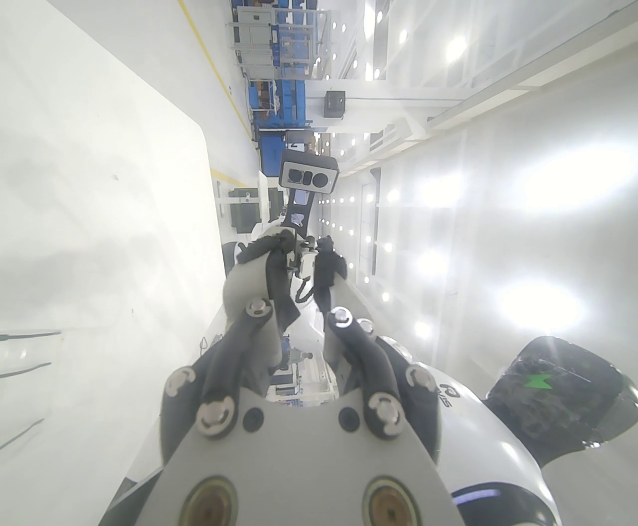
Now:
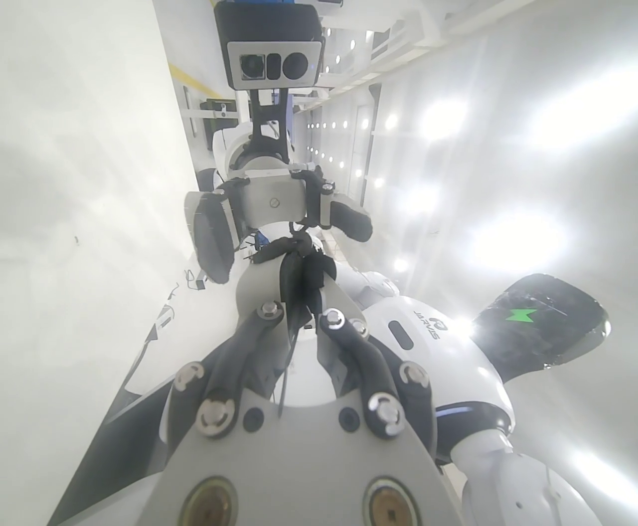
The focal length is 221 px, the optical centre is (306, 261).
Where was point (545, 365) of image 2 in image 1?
[584, 443]
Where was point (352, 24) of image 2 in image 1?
[351, 129]
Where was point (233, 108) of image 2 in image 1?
[255, 195]
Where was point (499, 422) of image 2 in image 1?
[539, 516]
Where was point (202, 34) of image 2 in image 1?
[235, 144]
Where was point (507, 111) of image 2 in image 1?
[498, 182]
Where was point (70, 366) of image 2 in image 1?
[105, 425]
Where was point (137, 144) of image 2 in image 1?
[183, 235]
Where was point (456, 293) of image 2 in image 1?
[491, 361]
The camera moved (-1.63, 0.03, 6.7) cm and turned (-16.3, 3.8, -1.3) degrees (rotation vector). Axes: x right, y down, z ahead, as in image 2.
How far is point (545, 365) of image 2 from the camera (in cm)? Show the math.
In image 1: (584, 443)
Lens distortion: small
With the camera's turn undone = (584, 443) rotated by (16.3, -3.8, 1.3) degrees = (508, 352)
Shift in x = 508 − 545 = -37 px
Pixels from centre = 508 − 306 = 202 px
Depth = (focal length × move right − pixels from centre × move ahead) ÷ shift = (221 × (-1.63) − 202 × 6.7) ÷ (-37) = (-360.23 − 1353.4) ÷ (-37) = -1713.63 ÷ (-37) = 46.3 cm
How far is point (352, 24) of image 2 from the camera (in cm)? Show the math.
In image 1: (351, 129)
Lens distortion: small
With the camera's turn undone = (351, 129) rotated by (16.3, -3.8, 1.3) degrees = (350, 27)
Shift in y = 27 − 24 = 3 px, too small to triangulate
Estimated depth ≈ 460.1 cm
